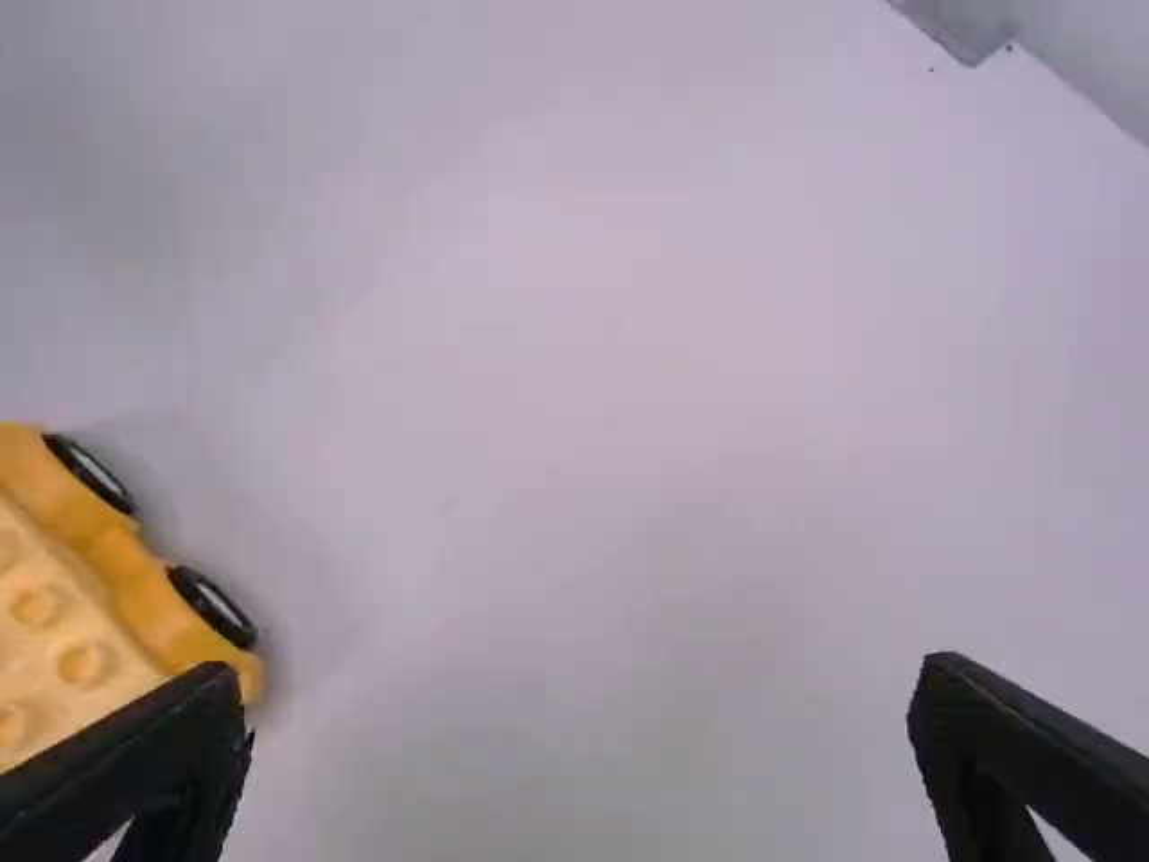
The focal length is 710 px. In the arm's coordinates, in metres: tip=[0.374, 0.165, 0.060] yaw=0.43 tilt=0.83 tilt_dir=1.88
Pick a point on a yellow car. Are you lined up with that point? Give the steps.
Yellow car: at (105, 620)
Going straight down, the gripper lands at: (536, 704)
Gap right in the image: about -0.093 m
Gap up in the image: about 0.016 m
Image right, in the arm's axes = (cos(yaw), sin(yaw)) = (cos(0.43), sin(0.43)) = (0.909, 0.417)
Image up, in the arm's axes = (-sin(yaw), cos(yaw)) = (-0.417, 0.909)
Move = gap right * image right + gap up * image up = -0.093 * (0.909, 0.417) + 0.016 * (-0.417, 0.909) = (-0.091, -0.024) m
Target = tip + move = (0.374, 0.165) + (-0.091, -0.024) = (0.283, 0.141) m
Length of the move = sqrt((-0.091)^2 + (-0.024)^2) = 0.094 m
Lined up (within 0.02 m)? 0.094 >= 0.02, so no
